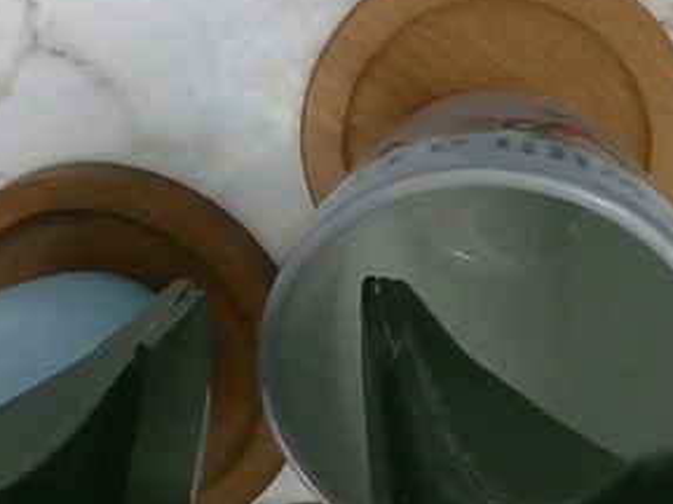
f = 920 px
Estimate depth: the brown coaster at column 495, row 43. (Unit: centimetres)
20.4 cm
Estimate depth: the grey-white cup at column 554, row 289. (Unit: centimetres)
20.0 cm
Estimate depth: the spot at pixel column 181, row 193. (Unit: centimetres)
23.3 cm
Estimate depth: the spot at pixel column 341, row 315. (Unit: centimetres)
15.7 cm
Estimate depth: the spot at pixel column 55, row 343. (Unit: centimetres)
19.2 cm
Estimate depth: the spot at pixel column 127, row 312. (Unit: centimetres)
21.8 cm
